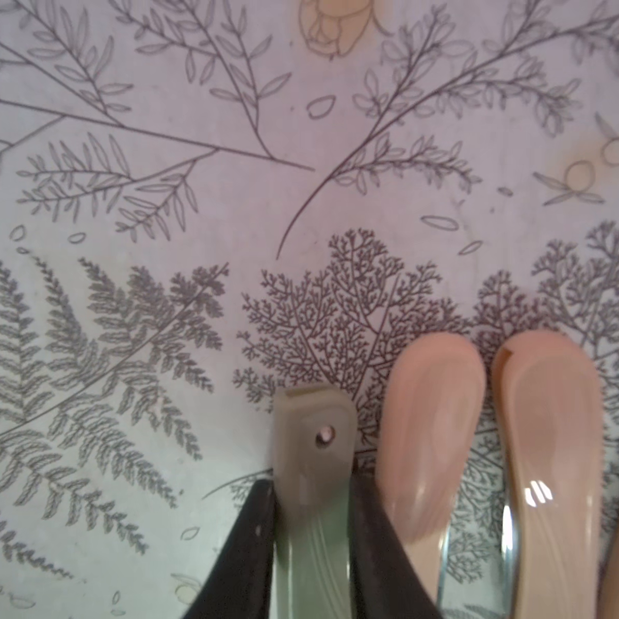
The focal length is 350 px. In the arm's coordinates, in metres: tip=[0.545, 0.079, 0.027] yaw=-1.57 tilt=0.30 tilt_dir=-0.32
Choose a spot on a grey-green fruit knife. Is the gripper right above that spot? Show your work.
Grey-green fruit knife: at (312, 434)
Where the gripper would land: (312, 506)
Gap right in the image ≈ -0.001 m
Gap up in the image ≈ 0.025 m
Image right, in the arm's axes = (cos(yaw), sin(yaw)) = (cos(-1.57), sin(-1.57)) = (0.001, -1.000)
Image up, in the arm's axes = (-sin(yaw), cos(yaw)) = (1.000, 0.001)
Move = gap right × image right + gap up × image up = -0.001 × (0.001, -1.000) + 0.025 × (1.000, 0.001) = (0.025, 0.001) m
New position = tip + move = (0.545, 0.079) + (0.025, 0.001) = (0.570, 0.080) m
Distance to move = √(0.025² + 0.001²) = 0.025 m
Lined up (within 0.02 m)? 0.025 ≥ 0.02, so no
